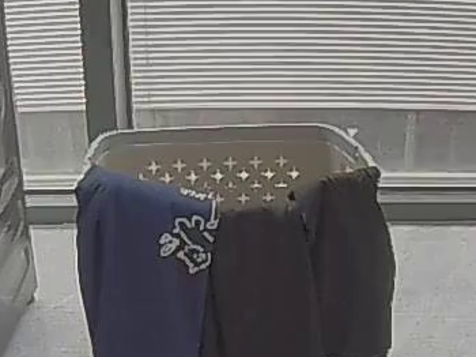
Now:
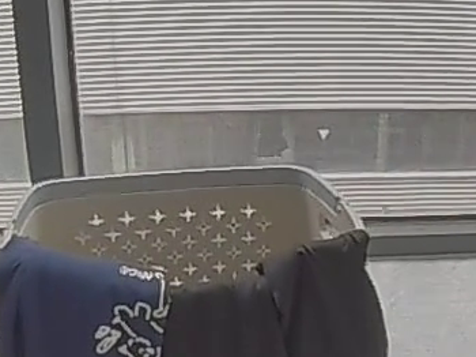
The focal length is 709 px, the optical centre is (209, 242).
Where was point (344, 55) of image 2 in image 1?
[367, 38]
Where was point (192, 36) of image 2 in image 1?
[232, 18]
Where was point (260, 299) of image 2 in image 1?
[291, 218]
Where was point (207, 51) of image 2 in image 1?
[245, 32]
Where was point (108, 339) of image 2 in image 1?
[169, 245]
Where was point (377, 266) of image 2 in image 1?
[390, 216]
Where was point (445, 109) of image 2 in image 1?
[457, 89]
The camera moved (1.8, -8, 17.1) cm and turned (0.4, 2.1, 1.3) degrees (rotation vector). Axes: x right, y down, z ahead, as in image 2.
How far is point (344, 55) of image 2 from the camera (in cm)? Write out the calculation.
Match in image 1: (367, 38)
Lens distortion: too large to triangulate
Estimated depth ≈ 136.1 cm
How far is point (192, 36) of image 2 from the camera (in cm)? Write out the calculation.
Match in image 1: (232, 18)
Lens distortion: too large to triangulate
Estimated depth ≈ 133.8 cm
